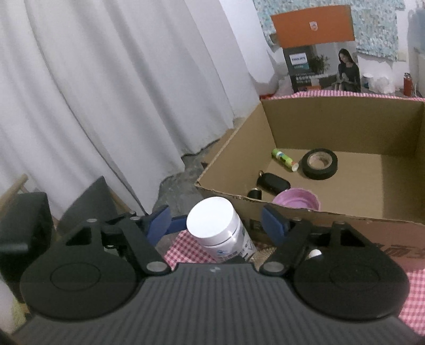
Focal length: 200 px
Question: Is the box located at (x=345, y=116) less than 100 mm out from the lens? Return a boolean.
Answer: false

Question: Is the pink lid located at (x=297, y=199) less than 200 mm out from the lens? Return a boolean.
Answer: false

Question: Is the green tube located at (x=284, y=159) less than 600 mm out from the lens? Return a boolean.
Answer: true

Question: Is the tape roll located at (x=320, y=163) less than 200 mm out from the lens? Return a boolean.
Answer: false

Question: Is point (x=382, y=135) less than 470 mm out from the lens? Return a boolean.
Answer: true

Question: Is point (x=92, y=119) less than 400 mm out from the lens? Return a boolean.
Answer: false

